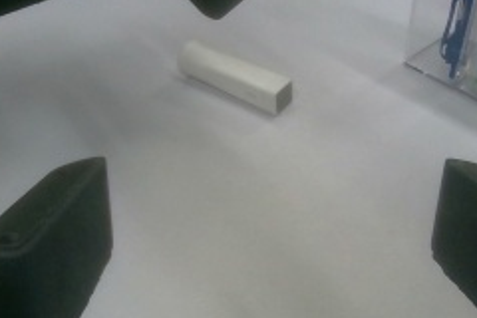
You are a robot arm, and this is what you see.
Would the white stick go between two walls 10 millimetres apart? Write 1 for yes and 0 for no.
0
Depth estimate for the white stick, please.
291 millimetres.
